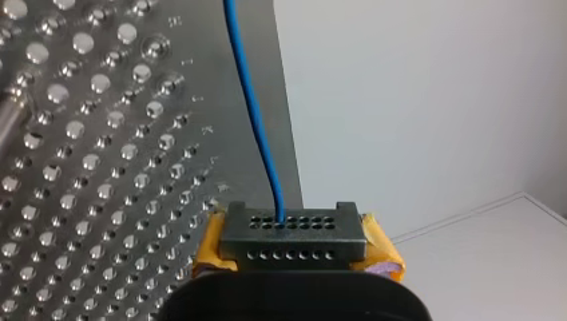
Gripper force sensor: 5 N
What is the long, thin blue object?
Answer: A cable.
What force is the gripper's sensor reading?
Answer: The gripper force sensor reads 5 N.
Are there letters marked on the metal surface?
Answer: Yes, there are.
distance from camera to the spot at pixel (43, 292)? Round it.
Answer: approx. 25 cm
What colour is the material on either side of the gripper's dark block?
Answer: It is orange-yellow.
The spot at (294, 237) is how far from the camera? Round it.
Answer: approx. 11 cm
